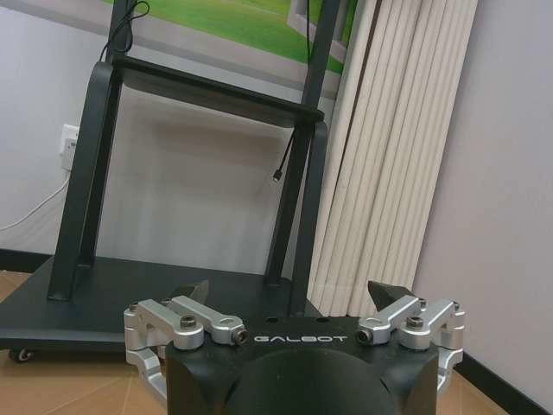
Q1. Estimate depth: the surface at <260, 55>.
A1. 102.3 cm.

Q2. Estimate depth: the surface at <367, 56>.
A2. 96.7 cm.

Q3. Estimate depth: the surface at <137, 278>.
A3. 86.3 cm.

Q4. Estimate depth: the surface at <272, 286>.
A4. 101.5 cm.

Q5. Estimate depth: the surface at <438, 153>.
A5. 106.0 cm.

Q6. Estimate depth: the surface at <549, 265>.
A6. 75.9 cm.

